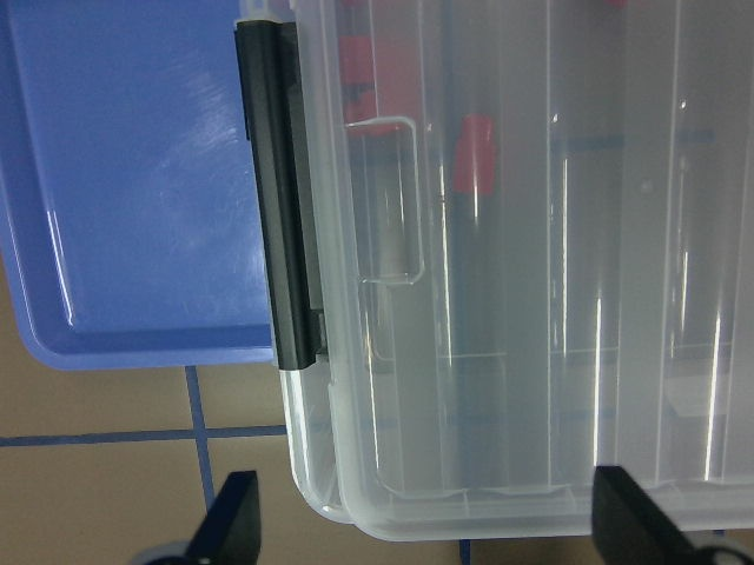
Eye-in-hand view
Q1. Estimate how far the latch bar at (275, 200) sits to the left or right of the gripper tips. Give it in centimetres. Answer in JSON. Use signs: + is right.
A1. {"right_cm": -6.6}

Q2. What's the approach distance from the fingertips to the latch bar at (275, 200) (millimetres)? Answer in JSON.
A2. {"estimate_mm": 123}

